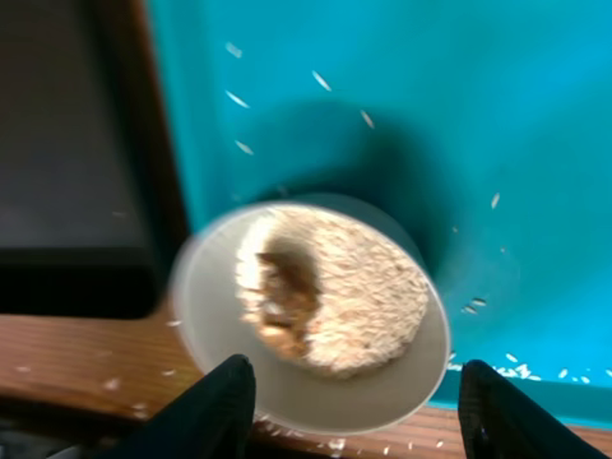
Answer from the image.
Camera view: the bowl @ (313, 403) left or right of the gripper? Left, I think.
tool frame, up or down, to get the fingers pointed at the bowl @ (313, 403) You'd move down.
